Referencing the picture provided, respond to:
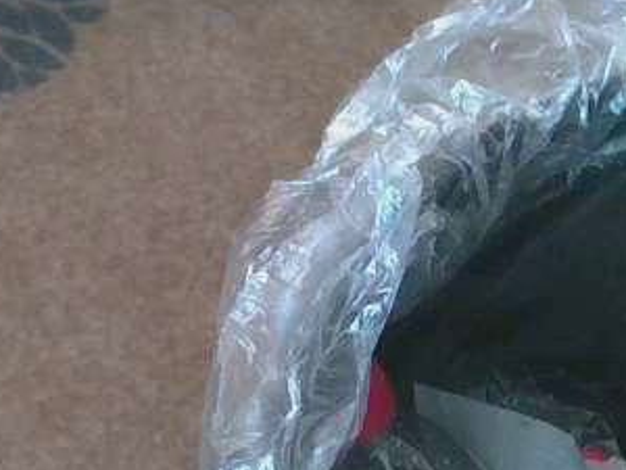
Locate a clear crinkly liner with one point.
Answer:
(432, 105)

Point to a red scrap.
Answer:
(374, 408)

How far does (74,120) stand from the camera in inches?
24.11

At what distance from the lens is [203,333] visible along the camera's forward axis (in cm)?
54.6

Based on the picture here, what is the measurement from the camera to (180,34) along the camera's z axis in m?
0.690

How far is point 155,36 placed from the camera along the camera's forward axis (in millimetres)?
680

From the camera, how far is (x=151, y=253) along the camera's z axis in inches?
22.44

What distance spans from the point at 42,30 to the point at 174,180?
0.171 meters

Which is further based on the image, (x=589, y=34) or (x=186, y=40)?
(x=186, y=40)

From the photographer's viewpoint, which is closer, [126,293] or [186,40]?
[126,293]

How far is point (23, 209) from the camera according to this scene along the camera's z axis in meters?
0.559

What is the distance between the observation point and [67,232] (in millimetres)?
559

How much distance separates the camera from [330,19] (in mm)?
748

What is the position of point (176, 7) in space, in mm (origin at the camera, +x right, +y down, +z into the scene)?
(-116, -190, 704)

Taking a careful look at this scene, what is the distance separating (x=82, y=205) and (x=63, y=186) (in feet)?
0.066

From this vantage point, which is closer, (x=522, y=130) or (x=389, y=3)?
(x=522, y=130)

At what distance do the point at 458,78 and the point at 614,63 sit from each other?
0.113ft

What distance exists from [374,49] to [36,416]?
435mm

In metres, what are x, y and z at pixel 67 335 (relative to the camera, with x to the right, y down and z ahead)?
(-0.159, 0.065, 0.518)
